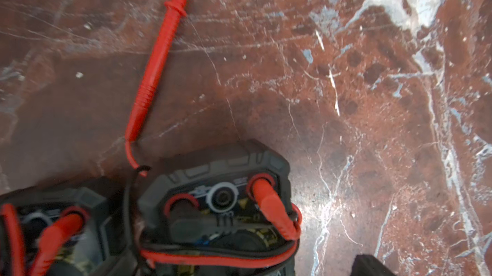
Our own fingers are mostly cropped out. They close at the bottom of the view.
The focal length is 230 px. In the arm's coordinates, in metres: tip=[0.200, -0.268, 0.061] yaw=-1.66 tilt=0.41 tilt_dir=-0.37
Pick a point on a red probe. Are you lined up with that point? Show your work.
Red probe: at (176, 12)
Where the gripper would land: (240, 267)
Gap right in the picture ≈ -0.030 m
Gap up in the picture ≈ 0.111 m
Picture right, in the arm's axes = (cos(yaw), sin(yaw)) = (cos(-1.66), sin(-1.66)) = (-0.089, -0.996)
Picture up, in the arm's axes = (-sin(yaw), cos(yaw)) = (0.996, -0.089)
Move = gap right × picture right + gap up × picture up = -0.030 × (-0.089, -0.996) + 0.111 × (0.996, -0.089) = (0.113, 0.020) m
Goal = tip + move = (0.200, -0.268) + (0.113, 0.020) = (0.313, -0.248) m
Length of the move = √(0.113² + 0.020²) = 0.115 m
Lined up (within 0.02 m)? 0.115 ≥ 0.02, so no
